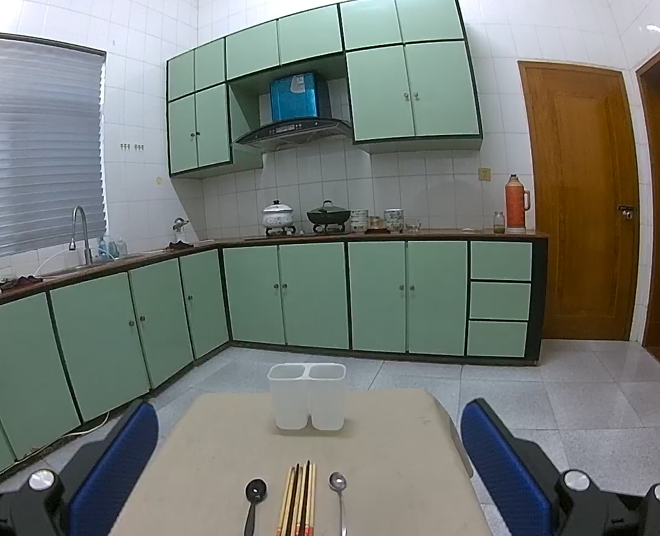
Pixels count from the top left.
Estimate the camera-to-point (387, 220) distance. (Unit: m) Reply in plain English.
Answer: Point (387, 220) is at a depth of 2.24 meters.
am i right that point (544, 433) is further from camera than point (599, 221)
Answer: no
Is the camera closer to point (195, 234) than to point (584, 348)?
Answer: no
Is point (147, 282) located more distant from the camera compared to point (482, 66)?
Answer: no
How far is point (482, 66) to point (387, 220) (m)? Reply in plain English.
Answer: Point (482, 66) and point (387, 220) are 1.39 meters apart.
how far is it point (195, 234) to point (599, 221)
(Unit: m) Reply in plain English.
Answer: The direct distance between point (195, 234) and point (599, 221) works out to 3.23 meters.
